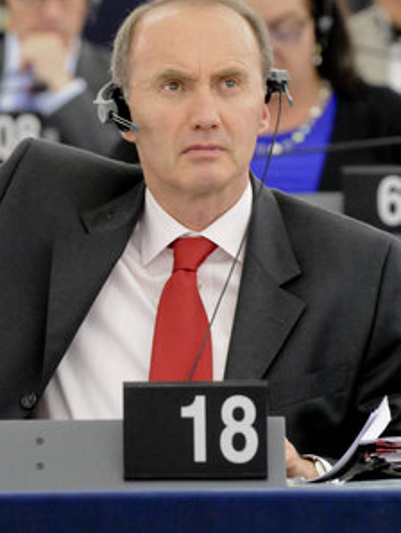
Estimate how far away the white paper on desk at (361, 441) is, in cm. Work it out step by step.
Opposite edges: (389, 401), (315, 483)
Actual size ~ 12.5 cm
Size in pixels = sqrt((389 - 315)**2 + (483 - 401)**2) = 110 px
Focal length ~ 4180 px
Depth = focal length * actual size / size in pixels = 4180 * 12.5 / 110 = 475.0 cm
